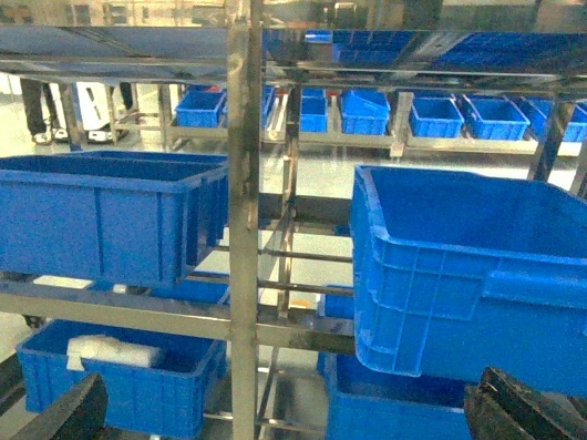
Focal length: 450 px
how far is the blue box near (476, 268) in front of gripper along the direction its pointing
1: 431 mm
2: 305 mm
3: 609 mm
2: 305 mm

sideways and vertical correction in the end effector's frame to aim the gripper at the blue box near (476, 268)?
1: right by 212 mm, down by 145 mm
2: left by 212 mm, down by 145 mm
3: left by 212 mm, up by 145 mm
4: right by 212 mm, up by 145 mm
1: right by 212 mm, down by 145 mm

